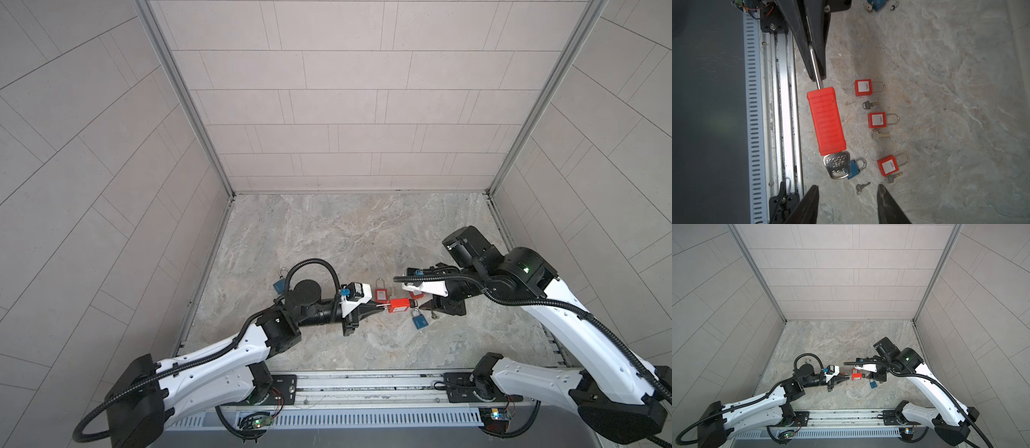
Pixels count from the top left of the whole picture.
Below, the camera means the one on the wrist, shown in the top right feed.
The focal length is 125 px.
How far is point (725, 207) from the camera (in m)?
0.31
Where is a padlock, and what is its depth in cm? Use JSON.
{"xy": [825, 120], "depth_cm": 9.1}
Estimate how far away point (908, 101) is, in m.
0.38
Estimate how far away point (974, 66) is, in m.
0.40
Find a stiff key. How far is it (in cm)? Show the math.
Position in the image: (836, 165)
Endpoints: (826, 168), (850, 162)
Apparent span = sqrt((850 - 826)^2 + (168 - 162)^2) = 25 px
Actual span ≈ 2.0 cm
Depth = focal length * actual span / apparent span = 125 * 2.0 / 25 = 10.0 cm
